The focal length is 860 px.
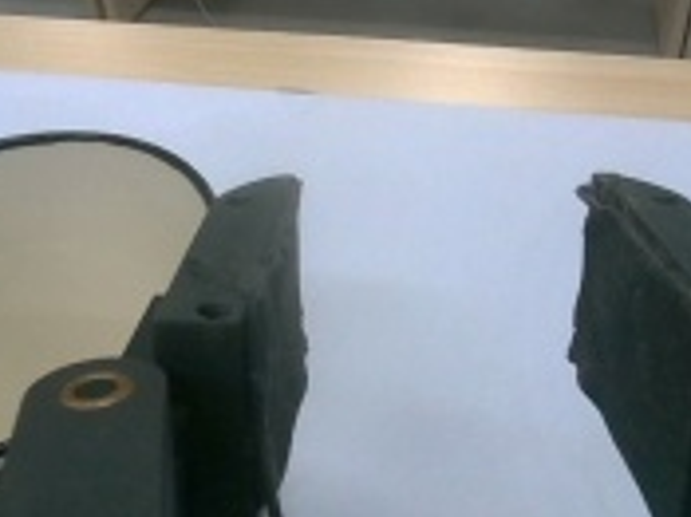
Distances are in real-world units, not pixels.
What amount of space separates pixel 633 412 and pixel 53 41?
1.493 ft

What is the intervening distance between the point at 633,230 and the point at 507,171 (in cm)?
25.2

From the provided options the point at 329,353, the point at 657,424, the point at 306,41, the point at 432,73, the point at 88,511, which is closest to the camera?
the point at 88,511

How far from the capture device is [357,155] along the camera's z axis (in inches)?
13.59

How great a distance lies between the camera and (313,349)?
27.1 centimetres

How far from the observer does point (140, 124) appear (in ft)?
1.214

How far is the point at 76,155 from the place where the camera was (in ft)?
0.626

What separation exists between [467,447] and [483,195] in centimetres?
11.3

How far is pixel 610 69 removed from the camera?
424 millimetres

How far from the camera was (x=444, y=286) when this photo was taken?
0.288 metres

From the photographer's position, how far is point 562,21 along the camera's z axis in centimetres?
184.1

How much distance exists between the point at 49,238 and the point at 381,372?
0.350 ft

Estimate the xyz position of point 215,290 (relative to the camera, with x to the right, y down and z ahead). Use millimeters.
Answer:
(-12, 3, 80)

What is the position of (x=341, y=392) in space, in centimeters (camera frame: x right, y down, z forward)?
(-0.1, 3.9, 25.7)

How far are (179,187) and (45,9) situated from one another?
2.005 metres

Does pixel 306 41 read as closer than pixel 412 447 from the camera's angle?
No

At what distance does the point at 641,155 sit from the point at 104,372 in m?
0.301

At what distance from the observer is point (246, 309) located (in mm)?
77

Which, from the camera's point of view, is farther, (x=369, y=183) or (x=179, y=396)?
(x=369, y=183)

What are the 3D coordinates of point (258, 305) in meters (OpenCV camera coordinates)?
(-0.008, 0.004, 0.079)

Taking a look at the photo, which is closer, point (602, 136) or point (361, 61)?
point (602, 136)

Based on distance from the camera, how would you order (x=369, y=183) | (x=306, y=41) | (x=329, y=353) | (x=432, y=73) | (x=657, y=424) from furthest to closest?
(x=306, y=41), (x=432, y=73), (x=369, y=183), (x=329, y=353), (x=657, y=424)

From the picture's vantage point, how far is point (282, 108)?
375 millimetres
